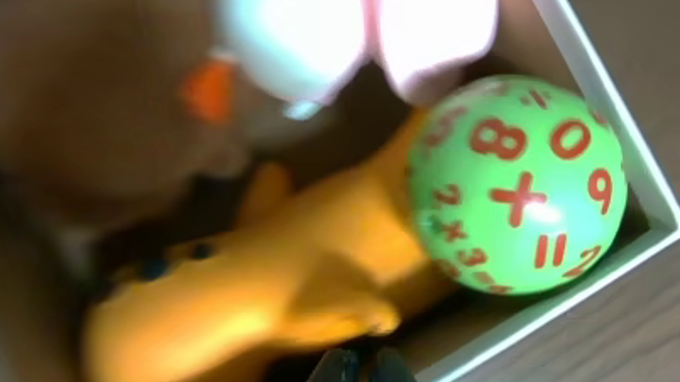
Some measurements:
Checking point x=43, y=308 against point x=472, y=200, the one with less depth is point x=472, y=200.
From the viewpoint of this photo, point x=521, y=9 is 0.171 m away.
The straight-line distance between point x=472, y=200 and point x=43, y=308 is 0.139 m.
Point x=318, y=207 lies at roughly 0.179 m from the camera.
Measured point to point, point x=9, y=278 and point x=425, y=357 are 0.126 m apart.
